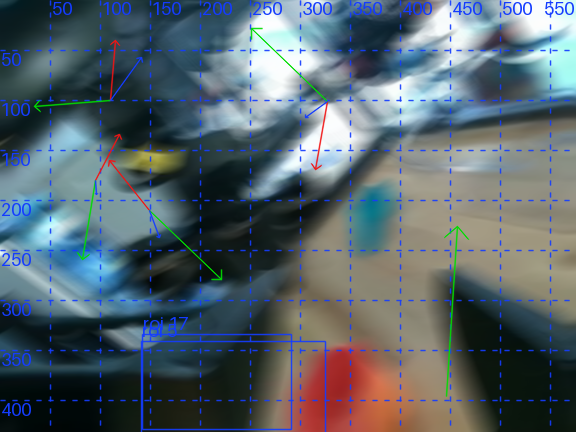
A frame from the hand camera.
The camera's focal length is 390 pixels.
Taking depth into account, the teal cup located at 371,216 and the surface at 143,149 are 0.33 meters apart.
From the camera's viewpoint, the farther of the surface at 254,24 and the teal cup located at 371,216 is the surface at 254,24.
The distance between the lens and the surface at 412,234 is 0.48 meters.
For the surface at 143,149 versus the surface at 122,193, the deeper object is the surface at 122,193.
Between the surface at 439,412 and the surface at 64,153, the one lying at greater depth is the surface at 64,153.
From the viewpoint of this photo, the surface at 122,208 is 3.22 meters away.
